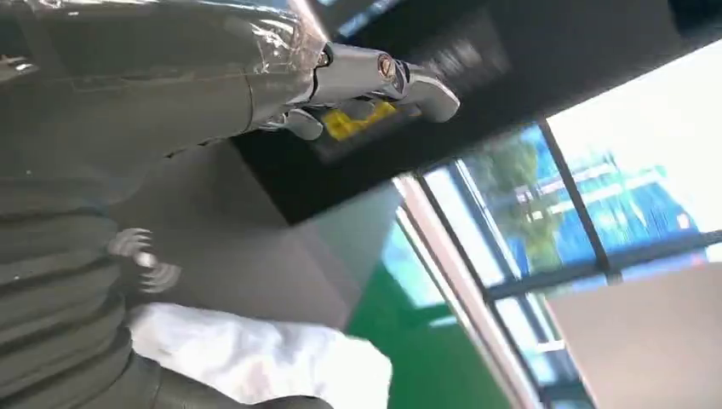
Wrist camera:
how far apart the spot at (394, 146) and the spot at (414, 32)
(in mm) Answer in JSON. -> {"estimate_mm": 101}
how far apart the spot at (435, 43) and the spot at (459, 31)
(in mm) Answer in JSON. -> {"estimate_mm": 20}
how far apart the spot at (501, 44) and the spot at (676, 318)
(in mm) Answer in JSON. -> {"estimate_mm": 2764}
Depth-wise, which is further back, the spot at (394, 146) or the spot at (435, 43)? Answer in JSON. -> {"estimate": "spot at (394, 146)"}
